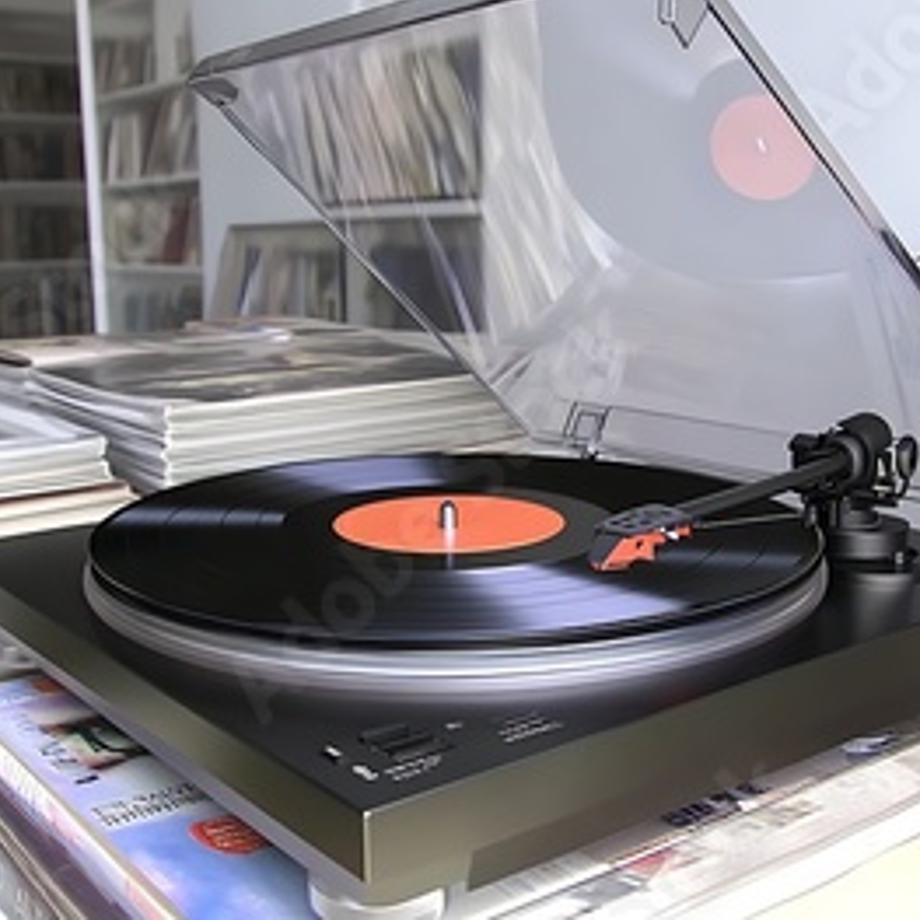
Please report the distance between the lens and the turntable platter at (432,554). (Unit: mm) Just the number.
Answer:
712
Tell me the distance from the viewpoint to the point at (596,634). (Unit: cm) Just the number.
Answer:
61.4
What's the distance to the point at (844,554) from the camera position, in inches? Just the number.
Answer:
28.4
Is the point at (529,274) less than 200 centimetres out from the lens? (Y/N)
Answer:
Y.
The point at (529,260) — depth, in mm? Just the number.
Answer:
923
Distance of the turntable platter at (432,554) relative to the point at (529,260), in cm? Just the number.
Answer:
26.0
